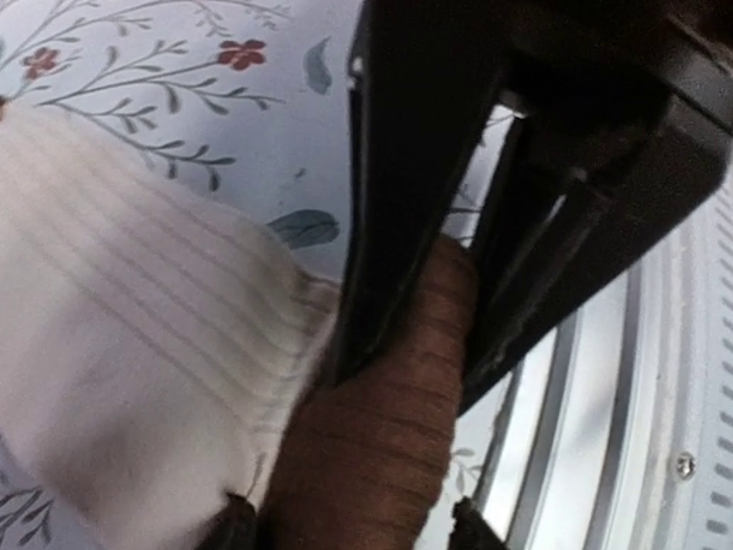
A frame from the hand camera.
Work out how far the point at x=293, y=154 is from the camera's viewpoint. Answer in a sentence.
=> The point at x=293, y=154 is at a depth of 14.2 centimetres.
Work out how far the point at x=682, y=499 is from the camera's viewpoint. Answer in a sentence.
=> The point at x=682, y=499 is at a depth of 13.3 centimetres.
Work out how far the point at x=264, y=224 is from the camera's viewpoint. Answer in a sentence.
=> The point at x=264, y=224 is at a depth of 13.0 centimetres.
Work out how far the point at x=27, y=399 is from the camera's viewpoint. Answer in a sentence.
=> The point at x=27, y=399 is at a depth of 9.2 centimetres.
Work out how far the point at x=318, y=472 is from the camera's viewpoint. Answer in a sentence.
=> The point at x=318, y=472 is at a depth of 8.6 centimetres.
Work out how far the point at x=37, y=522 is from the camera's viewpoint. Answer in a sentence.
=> The point at x=37, y=522 is at a depth of 8.4 centimetres.
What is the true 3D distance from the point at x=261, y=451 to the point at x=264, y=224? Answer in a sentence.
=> Measured in 3D, the distance from the point at x=261, y=451 to the point at x=264, y=224 is 6.1 centimetres.
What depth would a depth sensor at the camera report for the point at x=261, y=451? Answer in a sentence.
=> The estimated depth of the point at x=261, y=451 from the camera is 10.5 centimetres.
